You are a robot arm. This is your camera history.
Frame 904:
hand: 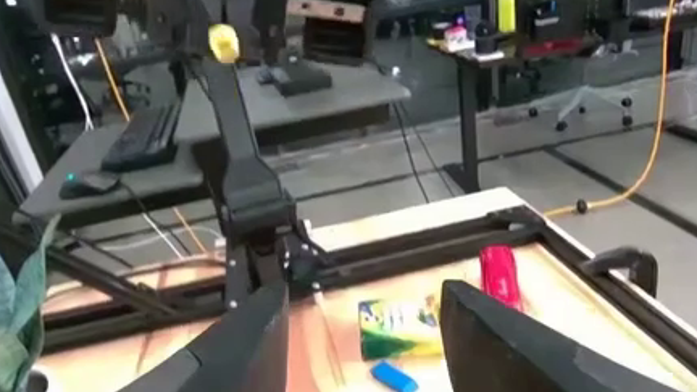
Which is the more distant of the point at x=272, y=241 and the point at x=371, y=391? point at x=272, y=241
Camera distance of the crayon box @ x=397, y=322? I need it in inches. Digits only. 22.3
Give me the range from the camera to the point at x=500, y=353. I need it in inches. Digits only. 3.1
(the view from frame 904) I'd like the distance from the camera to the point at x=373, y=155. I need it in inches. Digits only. 144.5
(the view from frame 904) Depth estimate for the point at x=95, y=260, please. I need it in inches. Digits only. 25.0
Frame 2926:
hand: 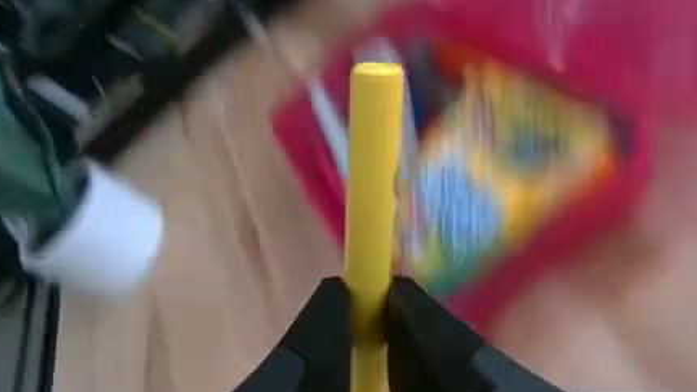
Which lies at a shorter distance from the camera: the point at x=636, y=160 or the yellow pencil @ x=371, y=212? yellow pencil @ x=371, y=212
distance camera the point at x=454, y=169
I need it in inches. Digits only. 9.5
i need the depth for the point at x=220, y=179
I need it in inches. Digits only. 17.2
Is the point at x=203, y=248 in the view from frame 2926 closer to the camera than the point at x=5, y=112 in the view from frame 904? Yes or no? Yes
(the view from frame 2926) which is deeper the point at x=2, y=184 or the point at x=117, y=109 point at x=117, y=109
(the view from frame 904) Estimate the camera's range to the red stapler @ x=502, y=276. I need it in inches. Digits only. 23.5
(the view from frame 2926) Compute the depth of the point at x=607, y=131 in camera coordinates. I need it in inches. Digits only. 8.3
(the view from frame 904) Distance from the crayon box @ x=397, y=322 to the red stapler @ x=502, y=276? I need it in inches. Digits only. 5.2
